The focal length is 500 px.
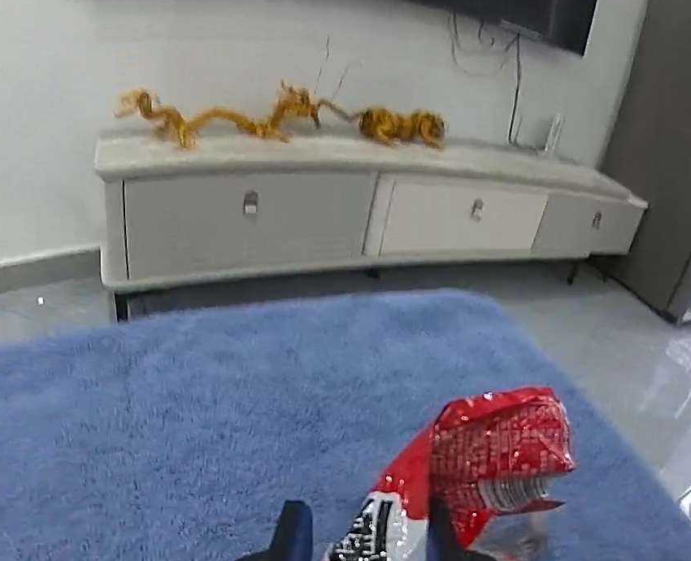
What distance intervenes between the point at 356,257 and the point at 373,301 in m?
0.85

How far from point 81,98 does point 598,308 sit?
1722 mm

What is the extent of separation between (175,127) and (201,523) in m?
1.00

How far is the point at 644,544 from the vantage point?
0.24m

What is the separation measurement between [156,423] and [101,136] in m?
1.06

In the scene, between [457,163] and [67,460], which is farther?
[457,163]

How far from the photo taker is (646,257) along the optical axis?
5.664 feet

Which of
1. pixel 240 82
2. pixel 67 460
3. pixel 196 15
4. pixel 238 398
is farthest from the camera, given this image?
pixel 240 82

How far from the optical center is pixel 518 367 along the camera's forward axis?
15.33 inches

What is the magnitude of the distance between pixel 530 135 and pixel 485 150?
307 millimetres

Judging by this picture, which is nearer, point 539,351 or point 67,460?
point 67,460

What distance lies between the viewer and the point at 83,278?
1246mm

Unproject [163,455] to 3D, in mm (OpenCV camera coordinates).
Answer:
(-106, 97, 261)

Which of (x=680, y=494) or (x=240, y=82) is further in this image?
(x=240, y=82)

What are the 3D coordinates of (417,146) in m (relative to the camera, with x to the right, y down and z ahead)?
(0.192, -0.375, 1.339)

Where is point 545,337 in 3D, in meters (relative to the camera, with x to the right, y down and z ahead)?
(0.585, 0.152, 1.370)

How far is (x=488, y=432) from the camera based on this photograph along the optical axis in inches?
4.96

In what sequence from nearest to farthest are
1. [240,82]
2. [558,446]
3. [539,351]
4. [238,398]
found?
[558,446], [238,398], [539,351], [240,82]

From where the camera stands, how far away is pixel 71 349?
325mm

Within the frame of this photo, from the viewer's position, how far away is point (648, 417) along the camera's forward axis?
1.13 metres

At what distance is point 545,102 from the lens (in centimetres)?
162.7

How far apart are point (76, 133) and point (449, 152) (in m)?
0.99

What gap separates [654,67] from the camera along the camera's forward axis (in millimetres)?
1583
